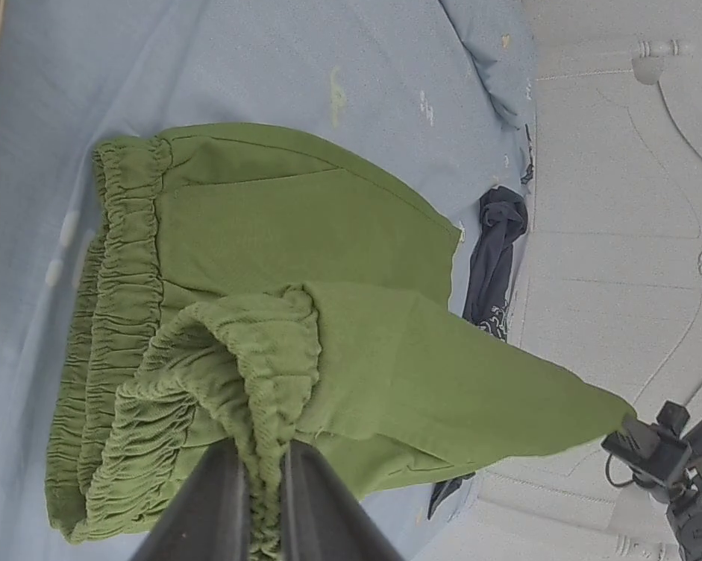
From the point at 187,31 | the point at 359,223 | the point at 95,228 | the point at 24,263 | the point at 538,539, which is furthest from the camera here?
the point at 538,539

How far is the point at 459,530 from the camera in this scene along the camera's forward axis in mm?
974

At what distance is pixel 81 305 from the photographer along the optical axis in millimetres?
138

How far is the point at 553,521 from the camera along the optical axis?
877 millimetres

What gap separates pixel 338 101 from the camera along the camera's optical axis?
296 millimetres

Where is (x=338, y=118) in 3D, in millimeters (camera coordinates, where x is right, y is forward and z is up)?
(-7, 297, 131)

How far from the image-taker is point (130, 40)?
0.141m

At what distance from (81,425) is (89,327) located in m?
0.042

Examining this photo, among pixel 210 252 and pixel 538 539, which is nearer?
pixel 210 252

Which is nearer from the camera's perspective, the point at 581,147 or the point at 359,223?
the point at 359,223

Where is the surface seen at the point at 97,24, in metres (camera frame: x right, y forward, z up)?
(-0.110, 0.126, 0.116)

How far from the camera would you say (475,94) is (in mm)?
664

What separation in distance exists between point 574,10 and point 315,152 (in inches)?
63.70

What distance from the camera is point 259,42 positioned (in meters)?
0.215

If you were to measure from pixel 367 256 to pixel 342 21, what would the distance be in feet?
0.669

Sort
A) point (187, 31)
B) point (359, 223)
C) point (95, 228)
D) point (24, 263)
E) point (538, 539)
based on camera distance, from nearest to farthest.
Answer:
1. point (24, 263)
2. point (95, 228)
3. point (187, 31)
4. point (359, 223)
5. point (538, 539)

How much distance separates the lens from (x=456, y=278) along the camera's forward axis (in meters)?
0.609

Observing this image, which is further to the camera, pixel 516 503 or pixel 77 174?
pixel 516 503

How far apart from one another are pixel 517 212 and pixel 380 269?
0.490m

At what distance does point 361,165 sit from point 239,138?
12.3 cm

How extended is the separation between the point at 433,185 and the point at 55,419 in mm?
463

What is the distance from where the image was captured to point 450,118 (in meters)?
0.540

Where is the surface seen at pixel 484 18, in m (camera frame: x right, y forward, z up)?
(0.250, 0.577, 0.436)
